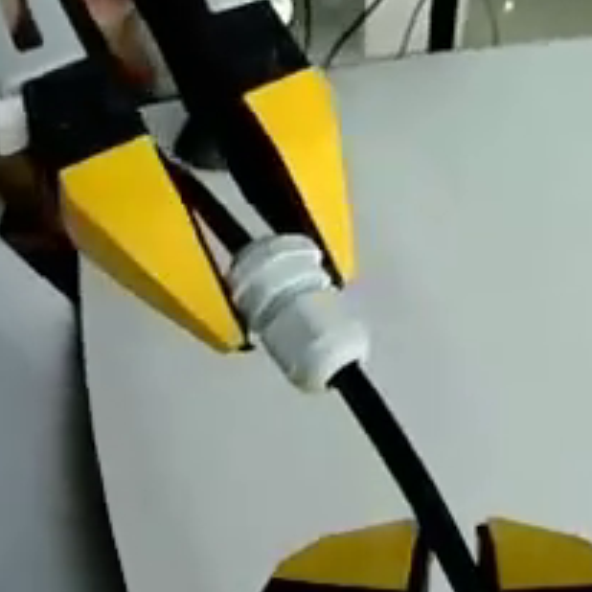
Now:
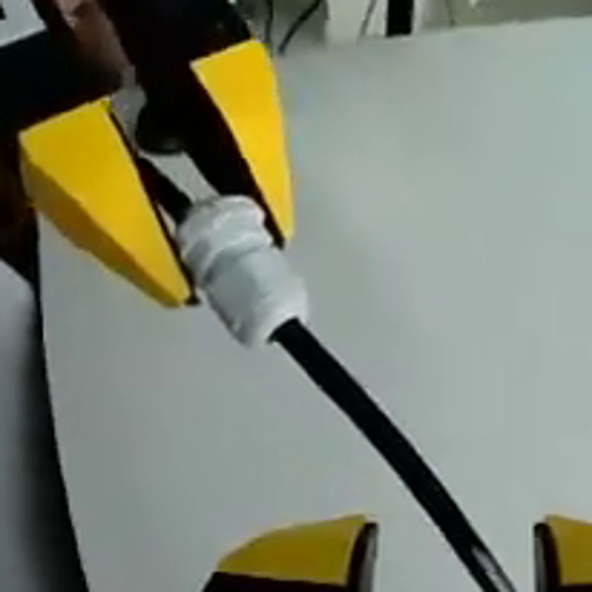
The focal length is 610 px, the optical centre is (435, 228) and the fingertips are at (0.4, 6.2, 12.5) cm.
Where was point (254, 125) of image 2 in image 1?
[311, 161]
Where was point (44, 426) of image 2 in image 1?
[85, 441]
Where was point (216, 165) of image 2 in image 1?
[271, 201]
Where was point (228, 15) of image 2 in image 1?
[283, 41]
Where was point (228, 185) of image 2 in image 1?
[283, 223]
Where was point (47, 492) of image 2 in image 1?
[88, 508]
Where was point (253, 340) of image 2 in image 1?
[310, 386]
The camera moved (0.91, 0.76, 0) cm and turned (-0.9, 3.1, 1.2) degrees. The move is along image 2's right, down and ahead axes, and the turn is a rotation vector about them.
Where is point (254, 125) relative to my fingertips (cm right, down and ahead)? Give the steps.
Match in image 1: (311, 161)
Lens distortion: too large to triangulate
Estimated depth ≈ 14.3 cm
Right of the camera ≈ -4.4 cm
Down from the camera ≈ -2.5 cm
Offset = (right, down, depth) − fingertips = (-4.4, -2.5, 14.3) − (0.4, 6.2, 12.5) = (-4.8, -8.7, 1.8) cm
Is that point where the fingertips would close? no
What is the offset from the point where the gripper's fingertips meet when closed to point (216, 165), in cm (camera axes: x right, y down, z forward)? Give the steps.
Match in image 1: (271, 201)
Lens distortion: too large to triangulate
Estimated depth ≈ 14.4 cm
Right of the camera ≈ -5.4 cm
Down from the camera ≈ -1.6 cm
Offset = (right, down, depth) − fingertips = (-5.4, -1.6, 14.4) − (0.4, 6.2, 12.5) = (-5.8, -7.8, 1.9) cm
Is that point where the fingertips would close? no
